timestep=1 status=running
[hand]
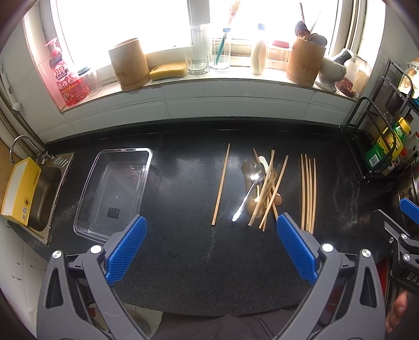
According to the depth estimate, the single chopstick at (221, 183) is forty centimetres from the camera.
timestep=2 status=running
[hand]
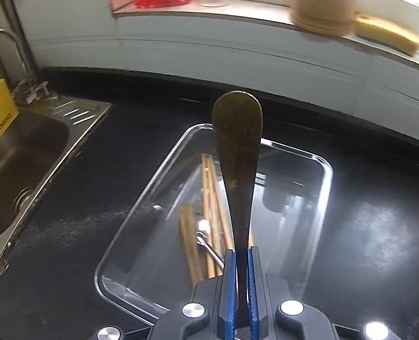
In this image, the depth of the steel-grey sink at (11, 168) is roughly forty-three centimetres.
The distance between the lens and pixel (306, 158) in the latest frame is thirty-five centimetres.
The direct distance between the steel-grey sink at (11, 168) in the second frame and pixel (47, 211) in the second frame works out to seventeen centimetres.
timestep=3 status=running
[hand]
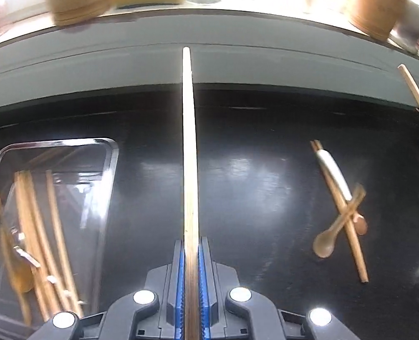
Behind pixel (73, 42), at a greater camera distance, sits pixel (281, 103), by thirteen centimetres.
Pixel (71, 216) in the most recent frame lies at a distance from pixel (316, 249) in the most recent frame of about thirty-two centimetres.
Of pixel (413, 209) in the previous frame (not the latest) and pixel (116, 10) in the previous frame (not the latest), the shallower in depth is pixel (413, 209) in the previous frame (not the latest).
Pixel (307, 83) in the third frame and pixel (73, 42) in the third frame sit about forty centimetres from each other.
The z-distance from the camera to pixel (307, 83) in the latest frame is forty-three centimetres.
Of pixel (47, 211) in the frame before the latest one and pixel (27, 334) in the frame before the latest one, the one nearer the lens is pixel (27, 334) in the frame before the latest one.
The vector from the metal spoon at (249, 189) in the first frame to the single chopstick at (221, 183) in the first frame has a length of seven centimetres.
